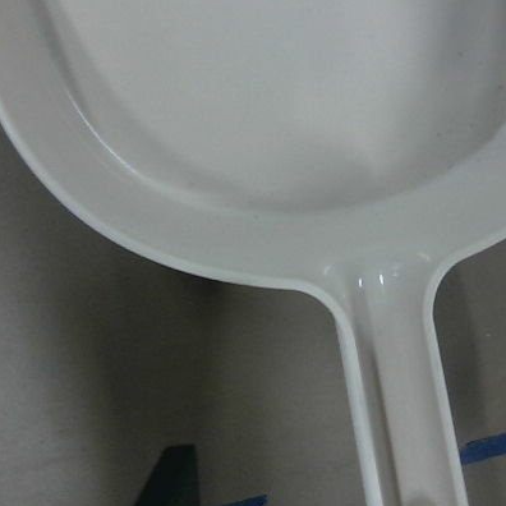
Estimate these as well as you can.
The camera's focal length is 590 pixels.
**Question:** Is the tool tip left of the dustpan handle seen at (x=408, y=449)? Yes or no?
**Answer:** Yes.

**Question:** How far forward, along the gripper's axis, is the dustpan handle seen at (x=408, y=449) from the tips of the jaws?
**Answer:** 19 millimetres.

